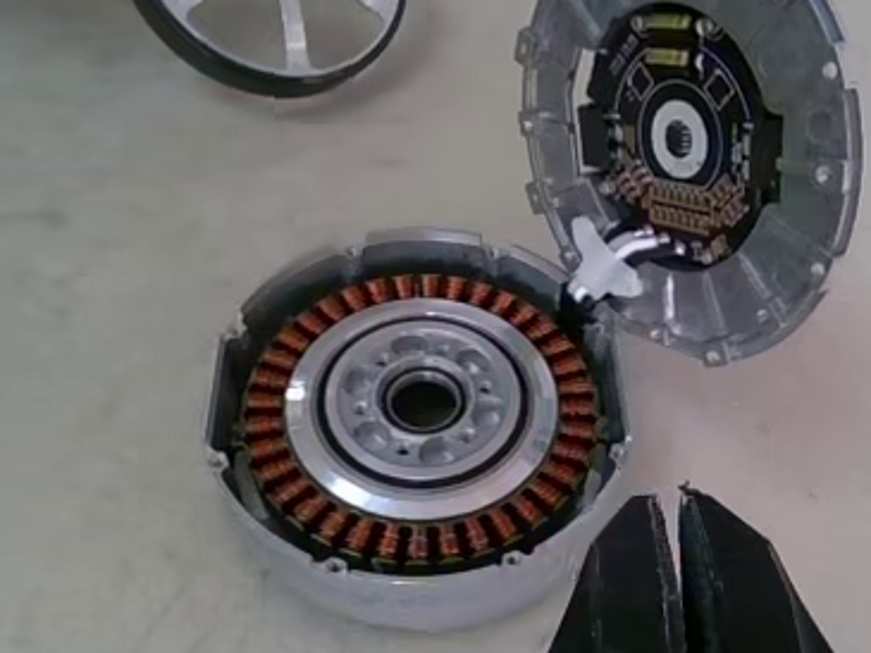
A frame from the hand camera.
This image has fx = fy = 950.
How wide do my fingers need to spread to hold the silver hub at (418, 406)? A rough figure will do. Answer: about 6cm
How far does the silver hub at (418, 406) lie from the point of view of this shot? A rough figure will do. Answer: about 21cm
